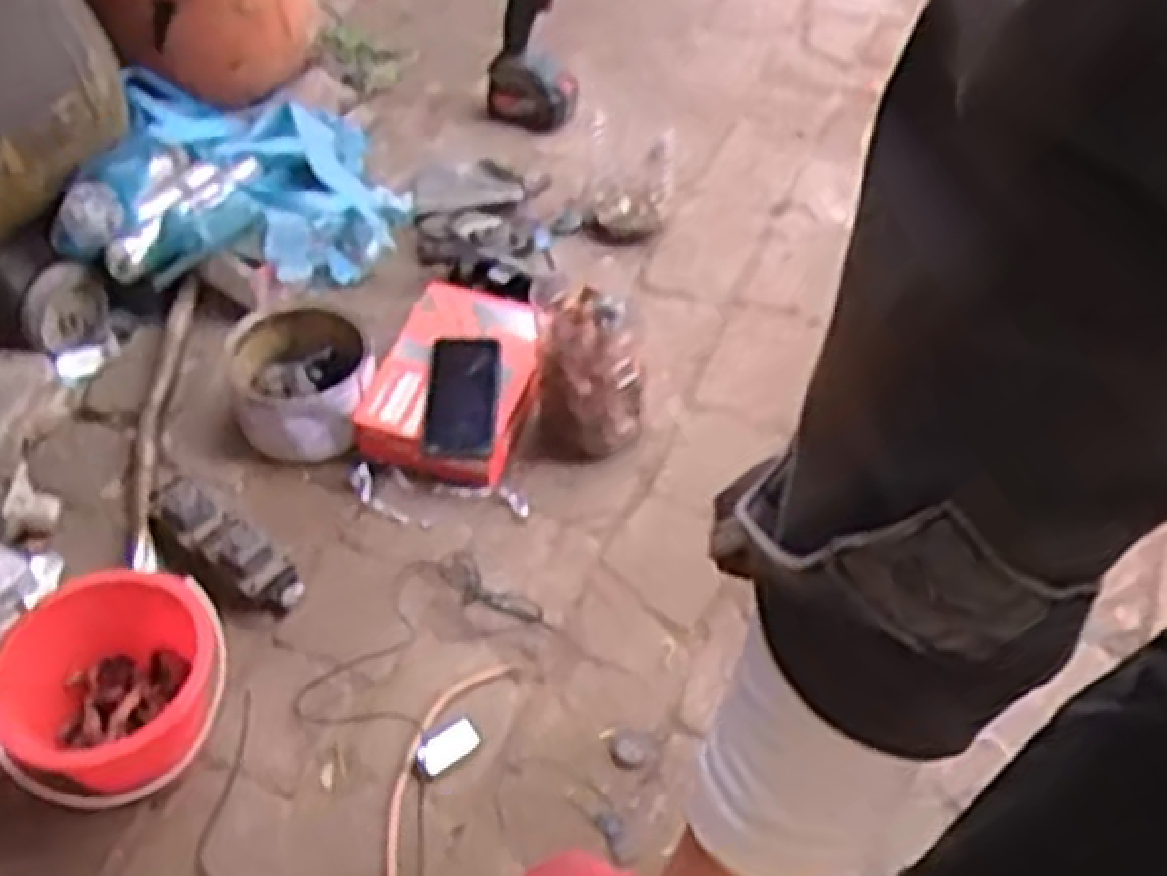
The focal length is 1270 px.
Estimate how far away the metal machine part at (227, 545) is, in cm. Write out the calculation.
Opposite edges: (153, 494), (293, 608)
Physical span ≈ 16.5 cm
Apparent span = √((293 - 153)² + (608 - 494)²) = 181 px
Distance from the camera = focal length · physical span / apparent span = 1270 · 16.5 / 181 = 115.8 cm
